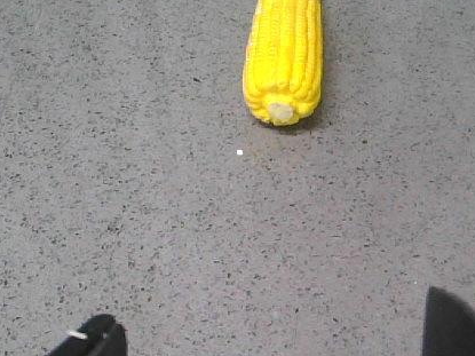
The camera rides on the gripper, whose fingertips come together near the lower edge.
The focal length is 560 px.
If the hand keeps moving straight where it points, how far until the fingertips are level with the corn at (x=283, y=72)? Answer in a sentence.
Along where the gripper points, the separation between its tips and the corn at (x=283, y=72) is 25.1 cm.
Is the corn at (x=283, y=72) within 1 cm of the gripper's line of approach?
No
